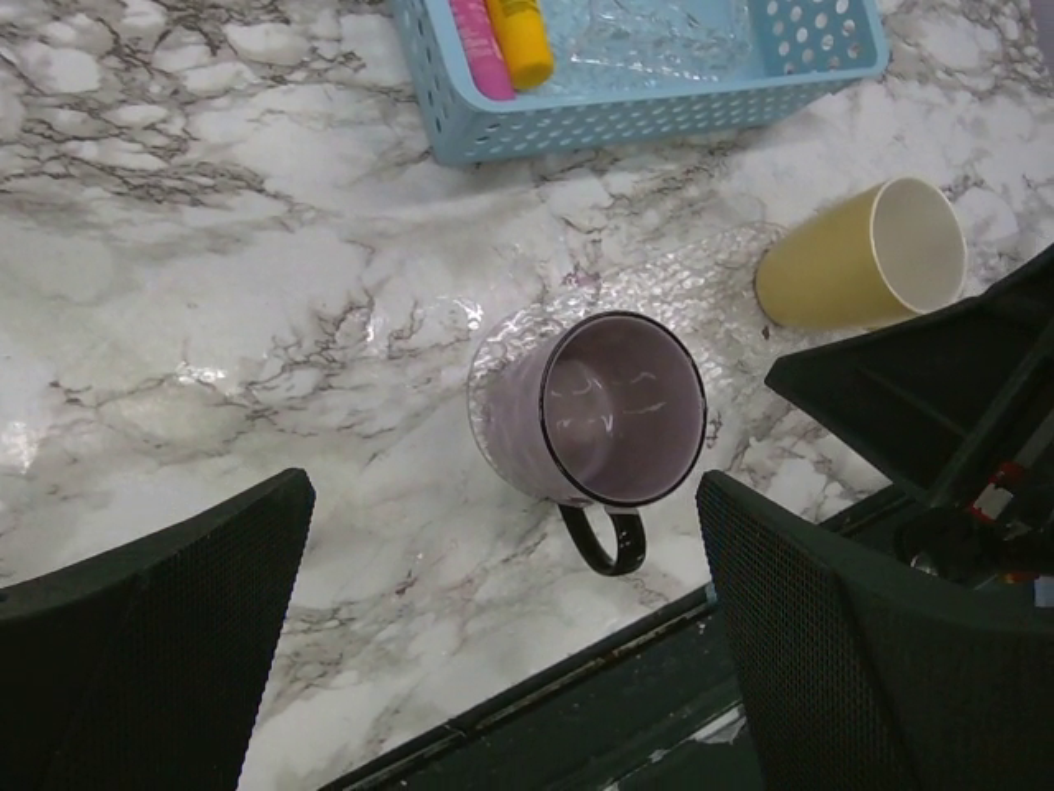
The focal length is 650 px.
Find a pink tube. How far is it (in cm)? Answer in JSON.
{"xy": [488, 70], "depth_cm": 34.9}
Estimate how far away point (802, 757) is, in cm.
9.3
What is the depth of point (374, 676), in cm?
32.6
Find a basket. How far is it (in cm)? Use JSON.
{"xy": [814, 45], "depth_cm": 42.8}
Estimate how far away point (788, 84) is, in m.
0.36
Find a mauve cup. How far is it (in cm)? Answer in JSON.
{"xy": [598, 412], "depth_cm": 37.1}
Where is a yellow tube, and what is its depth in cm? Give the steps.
Location: (517, 23)
Edges: (500, 47), (546, 34)
Apparent size = sqrt((546 - 500)^2 + (47 - 34)^2) = 48 px
Real size ≈ 2.6 cm
Distance = focal length * real size / apparent size = 650 * 2.6 / 48 = 35.2 cm
